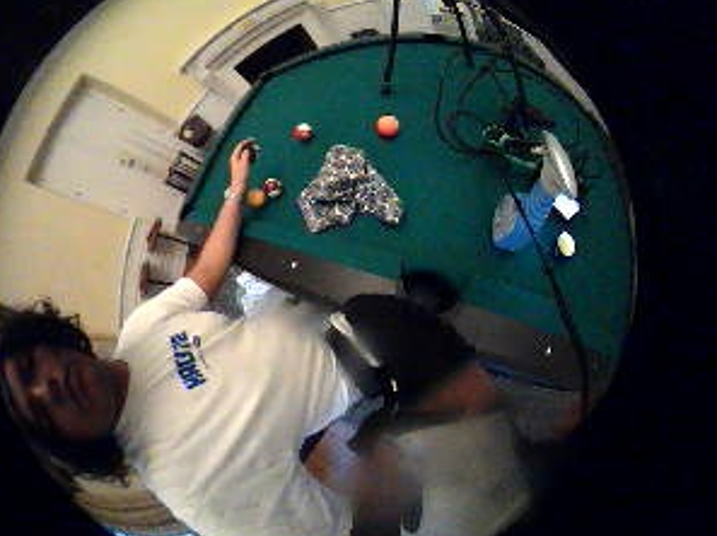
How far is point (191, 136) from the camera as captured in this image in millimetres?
1435

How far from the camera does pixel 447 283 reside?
1.154ft

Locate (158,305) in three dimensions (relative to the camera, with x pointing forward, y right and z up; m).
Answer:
(0.258, -0.437, -0.092)

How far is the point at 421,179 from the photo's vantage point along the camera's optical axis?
1.309 feet

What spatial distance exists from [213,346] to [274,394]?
142 mm

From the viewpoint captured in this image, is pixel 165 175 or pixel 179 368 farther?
pixel 165 175

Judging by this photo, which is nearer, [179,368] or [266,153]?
[179,368]

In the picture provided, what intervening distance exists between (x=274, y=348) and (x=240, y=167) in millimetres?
483

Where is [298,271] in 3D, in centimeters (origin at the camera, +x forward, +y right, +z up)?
(40.9, -13.5, -0.8)

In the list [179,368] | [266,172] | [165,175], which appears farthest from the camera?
[165,175]

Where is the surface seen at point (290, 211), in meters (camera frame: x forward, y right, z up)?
(0.492, -0.187, 0.164)

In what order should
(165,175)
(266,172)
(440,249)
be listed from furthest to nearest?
(165,175) > (266,172) > (440,249)

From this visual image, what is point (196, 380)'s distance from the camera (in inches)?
7.48

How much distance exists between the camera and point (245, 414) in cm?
20.2

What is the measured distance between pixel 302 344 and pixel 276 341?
0.072 meters

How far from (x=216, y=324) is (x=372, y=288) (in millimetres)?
334

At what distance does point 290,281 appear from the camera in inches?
16.15

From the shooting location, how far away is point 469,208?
1.177 ft

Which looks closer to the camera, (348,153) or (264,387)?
(264,387)

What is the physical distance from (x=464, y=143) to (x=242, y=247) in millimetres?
664

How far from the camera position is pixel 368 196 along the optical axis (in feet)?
1.324

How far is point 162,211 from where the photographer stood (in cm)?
160.5

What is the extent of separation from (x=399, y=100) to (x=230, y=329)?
77.5 cm
